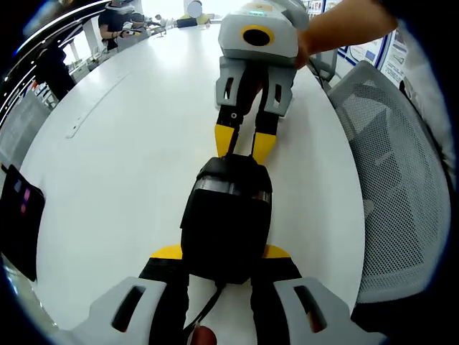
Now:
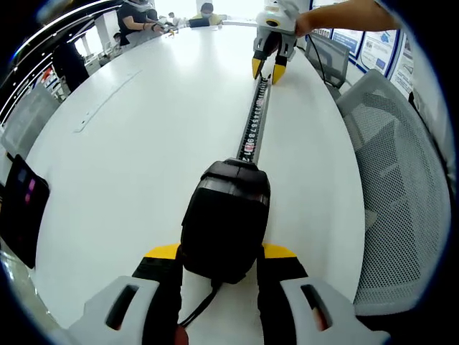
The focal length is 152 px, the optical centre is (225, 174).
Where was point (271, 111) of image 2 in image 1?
hidden
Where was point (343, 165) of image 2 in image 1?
[337, 159]
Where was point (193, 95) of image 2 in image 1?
[183, 96]
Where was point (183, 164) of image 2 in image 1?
[176, 166]
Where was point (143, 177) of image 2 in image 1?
[136, 182]
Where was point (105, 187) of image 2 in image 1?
[99, 194]
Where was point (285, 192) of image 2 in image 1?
[281, 189]
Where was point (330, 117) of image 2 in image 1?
[322, 111]
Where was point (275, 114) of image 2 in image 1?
hidden
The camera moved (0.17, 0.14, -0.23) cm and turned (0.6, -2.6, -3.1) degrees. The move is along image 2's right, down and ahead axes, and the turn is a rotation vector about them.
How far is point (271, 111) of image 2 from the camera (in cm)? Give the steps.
Match in image 1: hidden, so can't triangulate
Depth by eye ≈ 23.7 cm
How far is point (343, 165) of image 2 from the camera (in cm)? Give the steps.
Match in image 1: (337, 159)
Lens distortion: too large to triangulate
Depth by eye ≈ 18.7 cm
